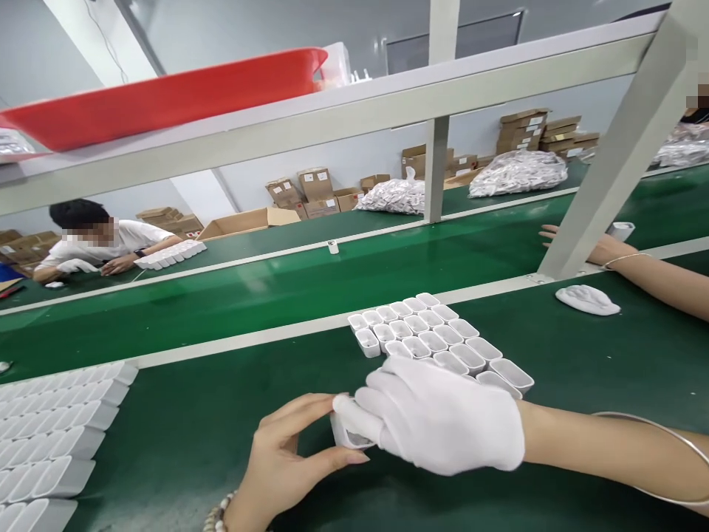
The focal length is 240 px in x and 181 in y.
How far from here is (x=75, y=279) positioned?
3.265 ft

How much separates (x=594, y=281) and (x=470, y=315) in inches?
11.07

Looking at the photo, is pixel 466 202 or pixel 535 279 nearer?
pixel 535 279

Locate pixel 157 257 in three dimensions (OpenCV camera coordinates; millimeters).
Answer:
(-845, -52, 883)

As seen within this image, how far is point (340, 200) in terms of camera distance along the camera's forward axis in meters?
3.348

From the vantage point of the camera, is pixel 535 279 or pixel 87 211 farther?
pixel 87 211

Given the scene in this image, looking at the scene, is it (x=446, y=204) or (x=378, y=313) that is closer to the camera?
(x=378, y=313)

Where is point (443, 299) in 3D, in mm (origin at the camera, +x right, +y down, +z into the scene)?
(166, 85, 490)

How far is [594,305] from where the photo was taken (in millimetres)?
449

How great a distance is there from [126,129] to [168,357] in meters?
0.507

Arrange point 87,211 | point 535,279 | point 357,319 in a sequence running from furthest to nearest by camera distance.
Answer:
point 87,211
point 535,279
point 357,319

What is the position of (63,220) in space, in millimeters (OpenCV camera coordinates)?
(-1157, -245, 752)

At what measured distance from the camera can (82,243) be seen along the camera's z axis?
893 mm

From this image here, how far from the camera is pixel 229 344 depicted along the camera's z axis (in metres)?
0.434

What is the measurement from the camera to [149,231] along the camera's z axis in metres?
1.055

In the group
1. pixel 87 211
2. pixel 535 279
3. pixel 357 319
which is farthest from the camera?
pixel 87 211

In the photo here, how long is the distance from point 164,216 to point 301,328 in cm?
445.5

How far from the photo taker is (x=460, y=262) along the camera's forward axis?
681 mm

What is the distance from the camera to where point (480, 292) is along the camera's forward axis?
1.673 feet

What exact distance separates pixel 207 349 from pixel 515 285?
2.096 ft

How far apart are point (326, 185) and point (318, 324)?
313.6cm

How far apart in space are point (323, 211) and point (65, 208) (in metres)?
2.563

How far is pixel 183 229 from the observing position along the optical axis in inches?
143.74
